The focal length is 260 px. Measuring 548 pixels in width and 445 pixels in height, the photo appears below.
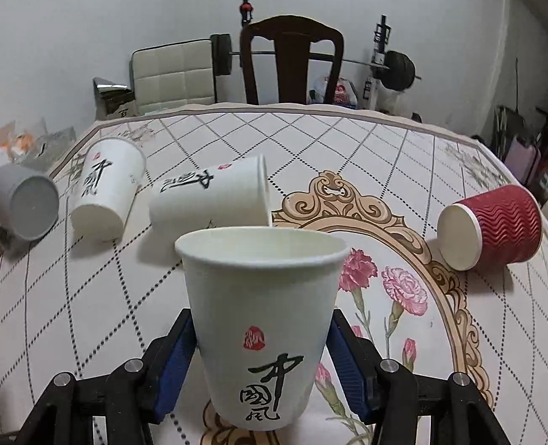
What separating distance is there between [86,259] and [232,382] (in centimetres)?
19.6

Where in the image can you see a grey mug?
[24, 202]

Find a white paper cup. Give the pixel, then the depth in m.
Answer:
(260, 323), 0.075 m

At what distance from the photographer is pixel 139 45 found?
0.980 m

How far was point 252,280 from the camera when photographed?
7.3 cm

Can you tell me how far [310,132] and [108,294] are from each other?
0.337m

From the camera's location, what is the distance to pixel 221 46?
56.52 inches

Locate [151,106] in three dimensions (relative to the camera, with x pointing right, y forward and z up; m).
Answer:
(-0.572, 1.066, 0.574)

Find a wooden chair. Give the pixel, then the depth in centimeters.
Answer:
(292, 59), 89.8 centimeters

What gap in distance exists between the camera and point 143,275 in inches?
7.40

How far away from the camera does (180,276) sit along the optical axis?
190 mm

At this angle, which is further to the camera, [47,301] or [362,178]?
[362,178]

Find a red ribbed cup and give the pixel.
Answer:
(492, 226)

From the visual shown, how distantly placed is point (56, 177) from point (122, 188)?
0.230 m

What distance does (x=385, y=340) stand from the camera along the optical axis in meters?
0.158

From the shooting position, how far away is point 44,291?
6.51 inches

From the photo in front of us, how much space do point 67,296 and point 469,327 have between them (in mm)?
346

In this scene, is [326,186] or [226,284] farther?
[326,186]

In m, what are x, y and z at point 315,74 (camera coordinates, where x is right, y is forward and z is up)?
(0.338, 1.794, 1.167)

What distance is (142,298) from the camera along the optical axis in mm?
173

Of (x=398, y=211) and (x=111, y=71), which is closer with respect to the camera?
(x=398, y=211)
